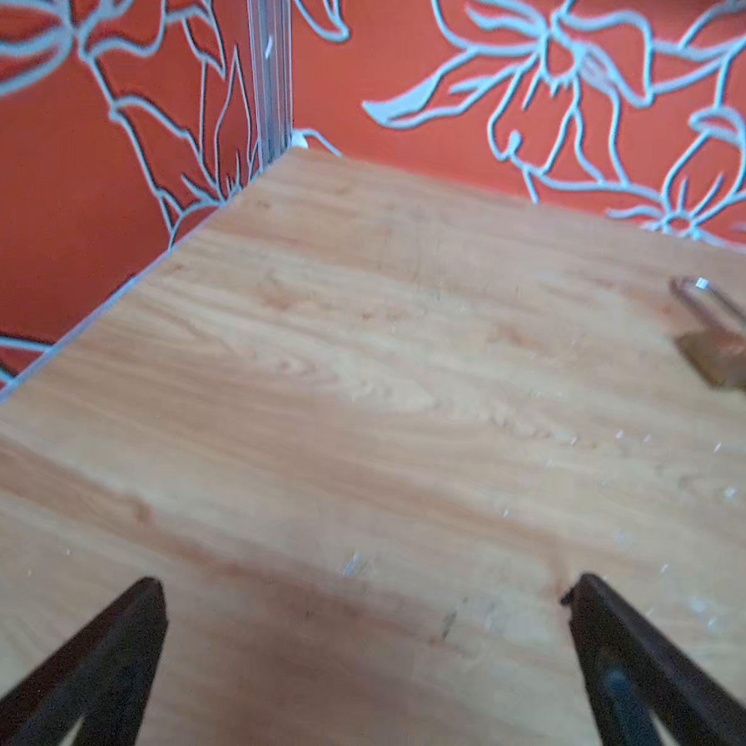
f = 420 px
[request] How far would my fingertips travel in a straight line to get to the brass padlock at pixel (725, 355)? Report lengths in centimeters.
[reply] about 35.4 cm
